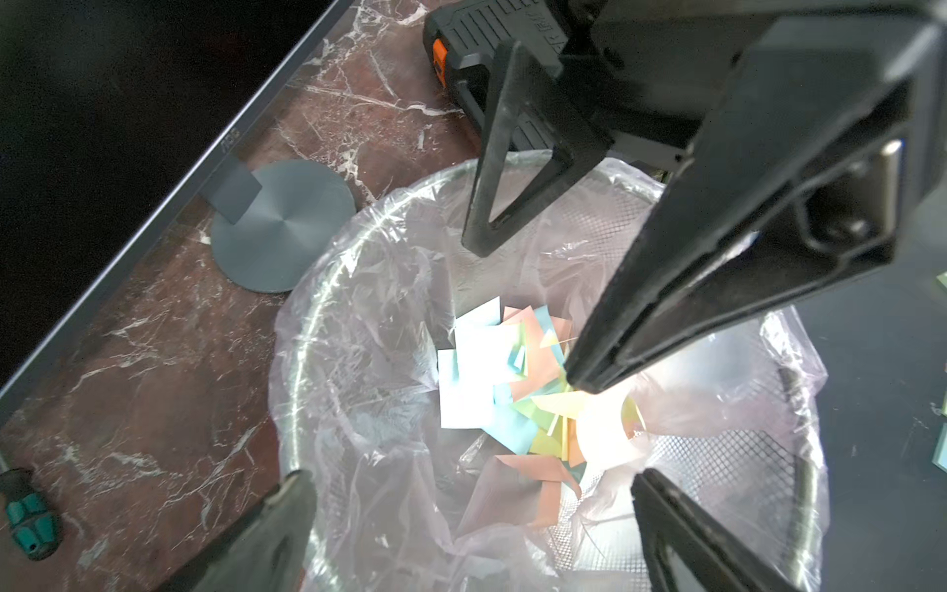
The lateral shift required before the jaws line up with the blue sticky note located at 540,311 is 0.065 m to the right.
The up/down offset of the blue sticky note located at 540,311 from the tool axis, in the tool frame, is 0.069 m down.
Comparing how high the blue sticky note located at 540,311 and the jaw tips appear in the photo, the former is higher.
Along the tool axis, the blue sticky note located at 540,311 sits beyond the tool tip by 0.214 m.
